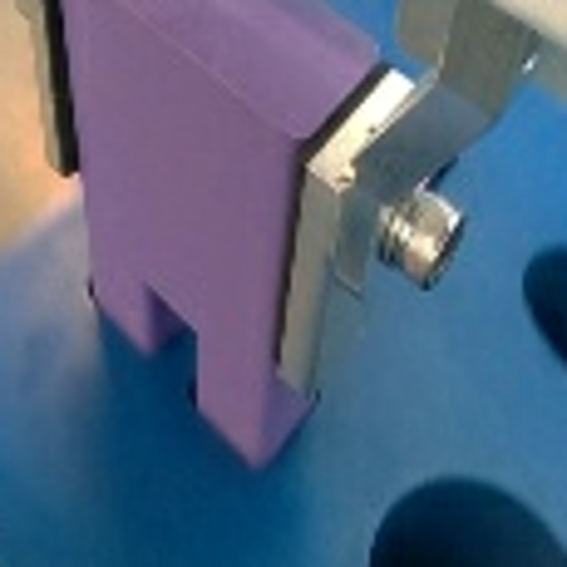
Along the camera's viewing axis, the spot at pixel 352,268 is 11.5 centimeters out.
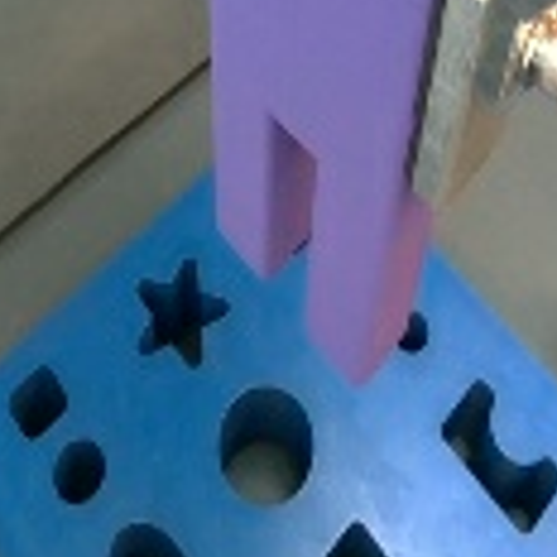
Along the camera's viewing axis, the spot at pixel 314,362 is 35.8 centimeters out.
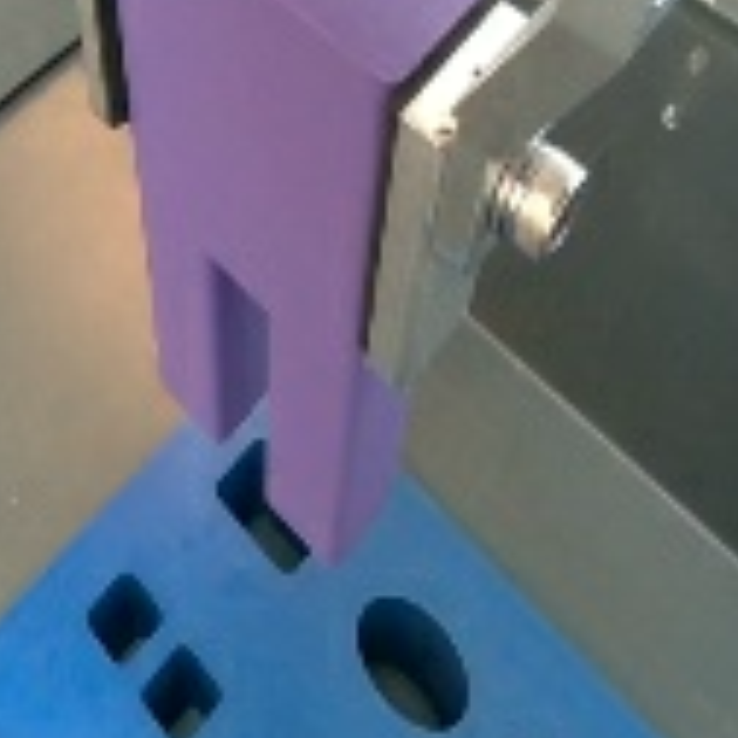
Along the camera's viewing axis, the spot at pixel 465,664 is 34.4 centimeters out.
